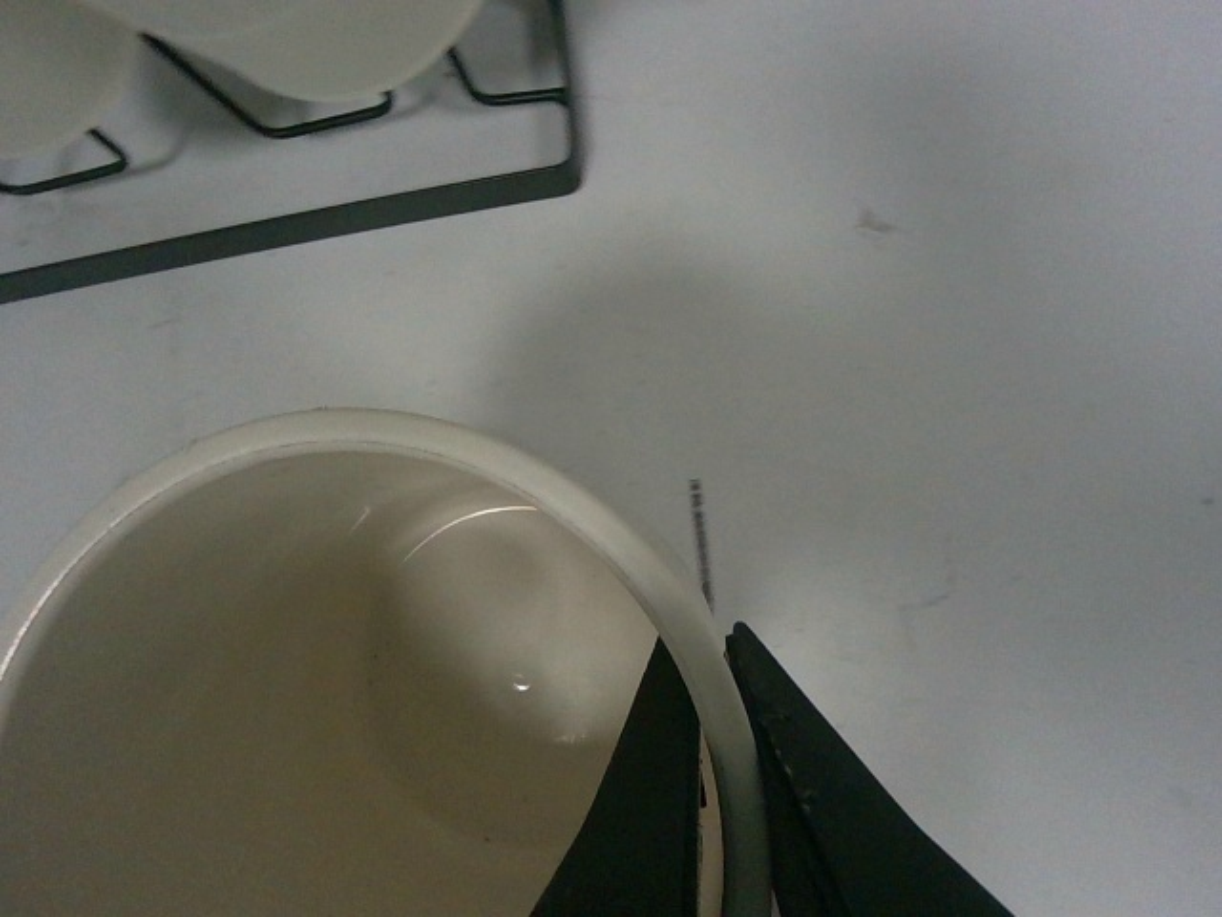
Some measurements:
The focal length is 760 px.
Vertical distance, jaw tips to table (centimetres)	9
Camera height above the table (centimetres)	20
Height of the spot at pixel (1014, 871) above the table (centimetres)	0
